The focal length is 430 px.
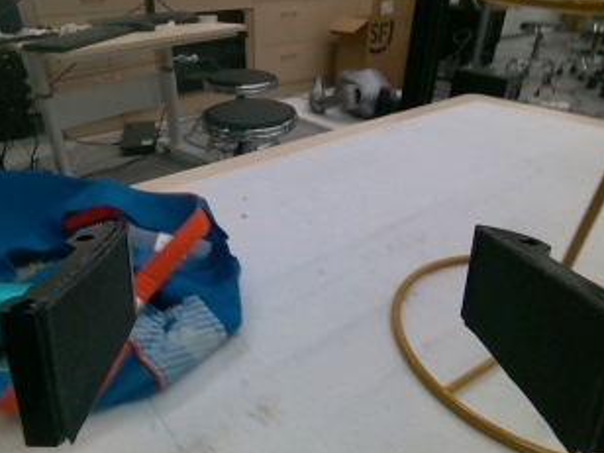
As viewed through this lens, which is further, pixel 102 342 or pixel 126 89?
pixel 126 89

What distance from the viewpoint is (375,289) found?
299 mm

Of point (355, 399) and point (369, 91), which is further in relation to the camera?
point (369, 91)

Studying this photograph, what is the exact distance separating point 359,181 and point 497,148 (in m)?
0.20

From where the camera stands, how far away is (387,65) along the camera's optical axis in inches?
122.20

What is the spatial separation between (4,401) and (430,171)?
42.0 centimetres

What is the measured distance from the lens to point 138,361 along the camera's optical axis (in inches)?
8.30

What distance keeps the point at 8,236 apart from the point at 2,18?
4.874ft

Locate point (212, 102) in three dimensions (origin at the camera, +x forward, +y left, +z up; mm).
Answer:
(2747, 589, 812)

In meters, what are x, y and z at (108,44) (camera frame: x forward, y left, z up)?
(1.260, 0.600, 0.568)

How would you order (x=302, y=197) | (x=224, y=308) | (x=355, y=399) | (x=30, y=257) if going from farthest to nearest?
(x=302, y=197) → (x=30, y=257) → (x=224, y=308) → (x=355, y=399)

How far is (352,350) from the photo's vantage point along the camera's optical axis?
25.1 centimetres

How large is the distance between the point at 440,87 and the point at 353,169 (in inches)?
124.44

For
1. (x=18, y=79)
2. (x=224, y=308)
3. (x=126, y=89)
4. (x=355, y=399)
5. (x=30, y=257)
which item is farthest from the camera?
(x=18, y=79)

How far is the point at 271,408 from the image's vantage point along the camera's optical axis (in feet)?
0.70

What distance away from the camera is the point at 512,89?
2298 mm

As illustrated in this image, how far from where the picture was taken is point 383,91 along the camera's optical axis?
248.9 centimetres

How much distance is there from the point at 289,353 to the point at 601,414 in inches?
7.37

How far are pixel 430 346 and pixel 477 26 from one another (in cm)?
379.5

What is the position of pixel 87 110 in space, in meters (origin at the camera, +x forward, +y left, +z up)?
(1.697, 0.901, 0.487)

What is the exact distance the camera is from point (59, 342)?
0.208 feet

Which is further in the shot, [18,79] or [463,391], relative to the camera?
[18,79]

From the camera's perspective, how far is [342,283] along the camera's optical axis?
0.30 meters
